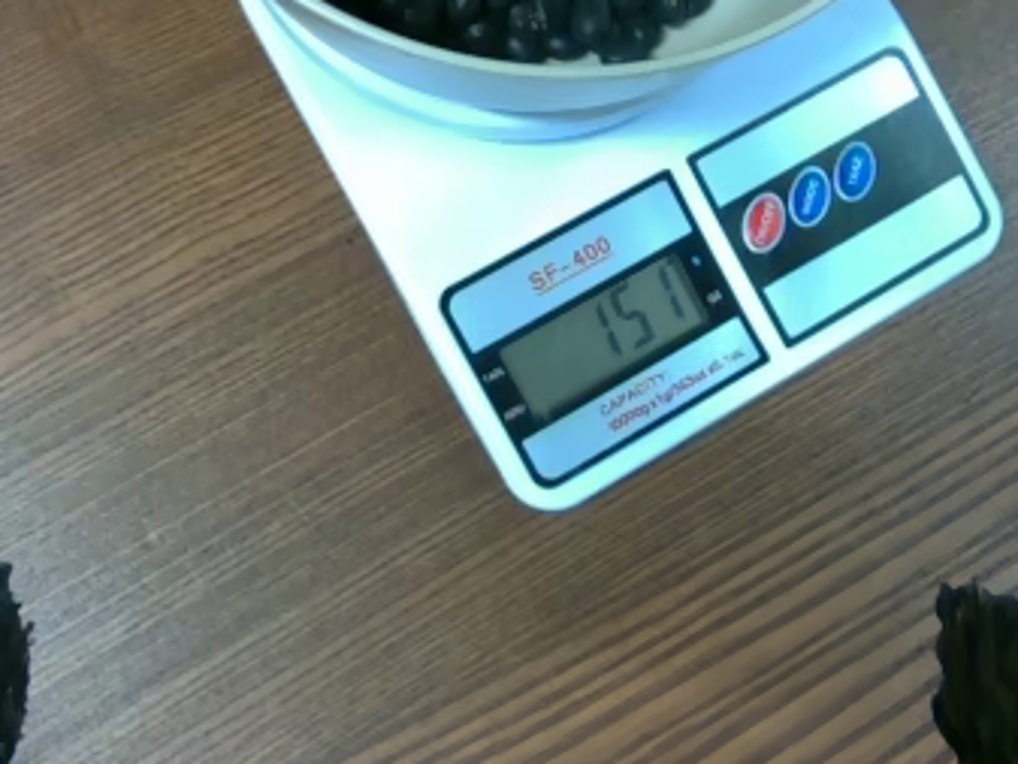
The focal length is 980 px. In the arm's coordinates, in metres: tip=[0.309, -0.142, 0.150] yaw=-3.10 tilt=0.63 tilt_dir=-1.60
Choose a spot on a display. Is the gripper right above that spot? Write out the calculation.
Display: at (599, 348)
Spot straight below the gripper: (466, 524)
Offset right in the image ≈ 0.033 m
Offset up in the image ≈ 0.044 m
Image right, in the arm's axes = (cos(yaw), sin(yaw)) = (cos(-3.10), sin(-3.10)) = (-0.999, -0.042)
Image up, in the arm's axes = (-sin(yaw), cos(yaw)) = (0.042, -0.999)
Move = offset right * image right + offset up * image up = 0.033 * (-0.999, -0.042) + 0.044 * (0.042, -0.999) = (-0.031, -0.045) m
Target = tip + move = (0.309, -0.142) + (-0.031, -0.045) = (0.278, -0.187) m
Length of the move = sqrt((-0.031)^2 + (-0.045)^2) = 0.055 m
Lined up (within 0.02 m)? 0.055 >= 0.02, so no
